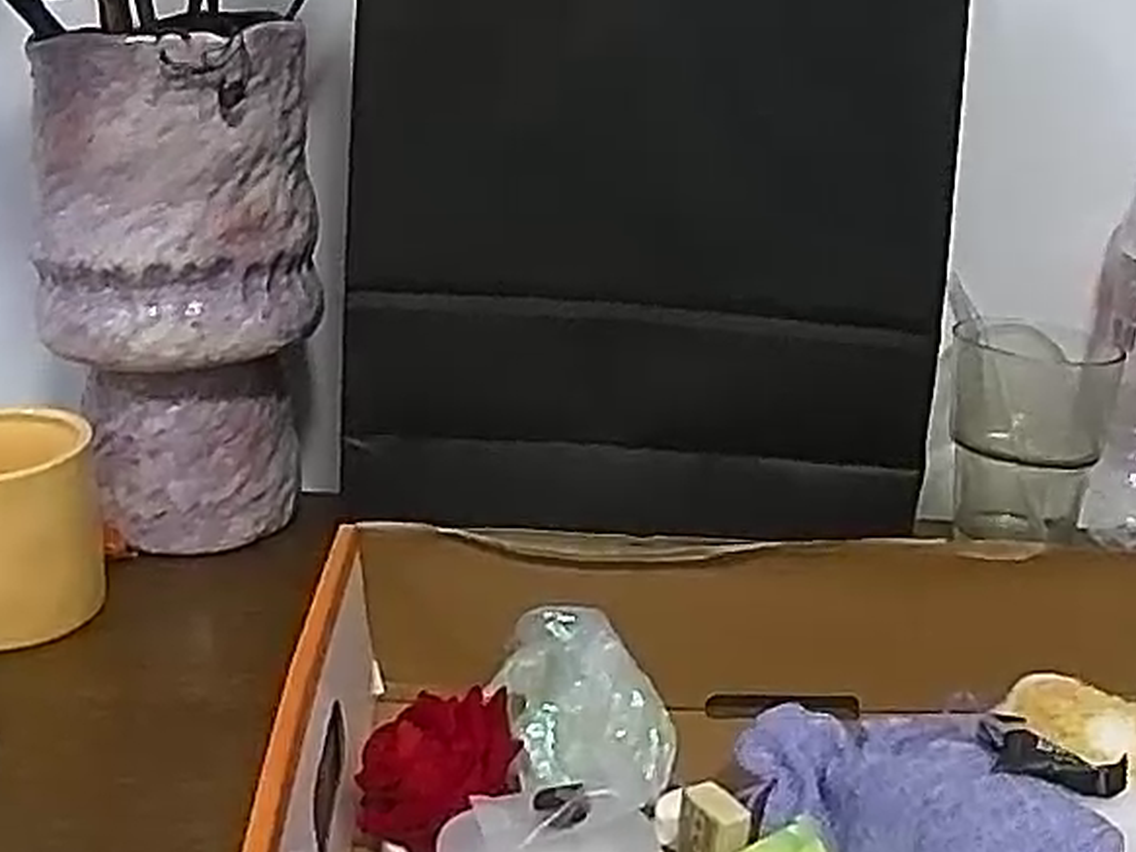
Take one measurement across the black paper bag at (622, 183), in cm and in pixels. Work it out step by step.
Real size: about 25.0 cm
Endpoints: (350, 168), (949, 203)
Apparent size = sqrt((949 - 350)^2 + (203 - 168)^2) = 600 px
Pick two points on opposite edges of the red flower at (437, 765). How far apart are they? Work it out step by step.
Real size: about 6.0 cm
Endpoints: (363, 834), (506, 702)
Apparent size = sqrt((506 - 363)^2 + (834 - 702)^2) = 195 px
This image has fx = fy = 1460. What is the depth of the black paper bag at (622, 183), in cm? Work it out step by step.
Depth = focal length * real size / apparent size = 1460 * 25.0 / 600 = 60.8 cm
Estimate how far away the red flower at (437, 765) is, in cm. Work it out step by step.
Depth = focal length * real size / apparent size = 1460 * 6.0 / 195 = 44.9 cm
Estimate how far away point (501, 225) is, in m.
0.597
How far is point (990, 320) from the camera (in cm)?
71.7
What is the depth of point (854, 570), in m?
0.522
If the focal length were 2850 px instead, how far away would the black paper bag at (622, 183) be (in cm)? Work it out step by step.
Depth = focal length * real size / apparent size = 2850 * 25.0 / 600 = 118.8 cm
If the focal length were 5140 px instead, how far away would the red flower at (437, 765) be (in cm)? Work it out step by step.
Depth = focal length * real size / apparent size = 5140 * 6.0 / 195 = 158.2 cm
